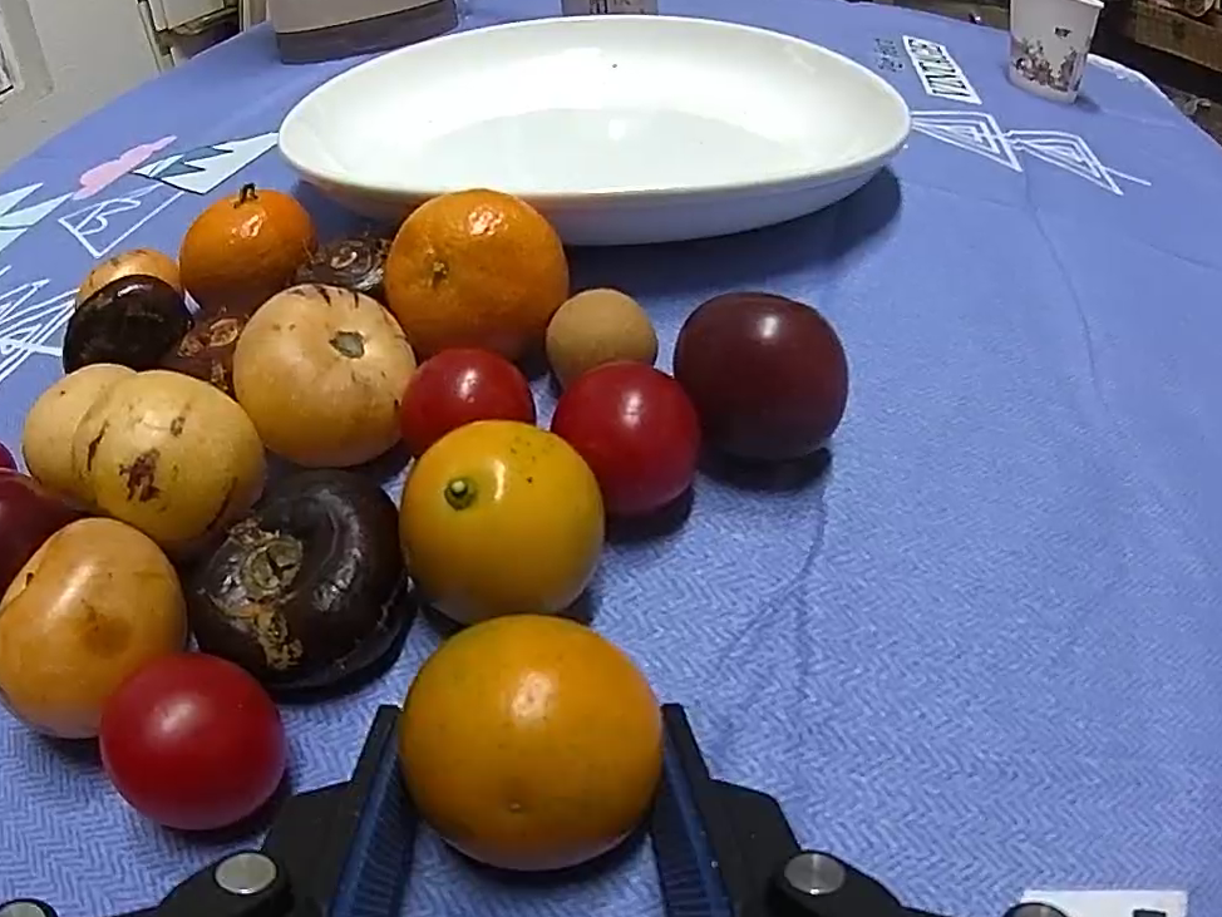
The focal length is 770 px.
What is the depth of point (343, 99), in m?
0.311
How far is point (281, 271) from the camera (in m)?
0.221
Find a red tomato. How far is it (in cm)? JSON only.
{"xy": [193, 745], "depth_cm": 10.9}
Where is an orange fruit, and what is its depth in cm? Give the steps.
Pixel: (472, 270)
Endpoints: (385, 274), (567, 274)
Apparent size = 567 - 385 = 182 px
Actual size ≈ 4.5 cm
Depth = focal length × actual size / apparent size = 770 × 4.5 / 182 = 19.0 cm
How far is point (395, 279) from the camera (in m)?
0.184
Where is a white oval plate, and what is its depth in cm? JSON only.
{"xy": [632, 128], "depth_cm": 30.1}
